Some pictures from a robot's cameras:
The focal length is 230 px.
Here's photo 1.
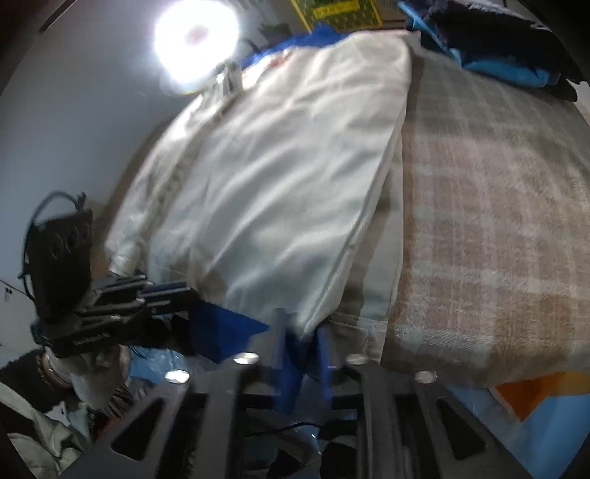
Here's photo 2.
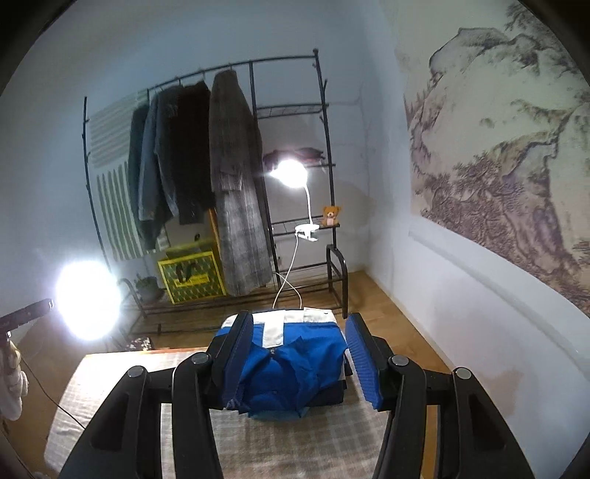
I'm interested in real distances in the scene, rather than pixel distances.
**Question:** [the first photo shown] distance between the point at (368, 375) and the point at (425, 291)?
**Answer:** 7.4 centimeters

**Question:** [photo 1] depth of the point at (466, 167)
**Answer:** 13.0 centimeters

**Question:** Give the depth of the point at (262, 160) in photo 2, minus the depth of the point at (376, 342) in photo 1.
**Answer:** 96.7 centimeters

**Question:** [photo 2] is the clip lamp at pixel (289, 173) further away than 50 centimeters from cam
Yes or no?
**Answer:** yes

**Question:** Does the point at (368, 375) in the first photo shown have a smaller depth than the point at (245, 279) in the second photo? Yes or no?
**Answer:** yes

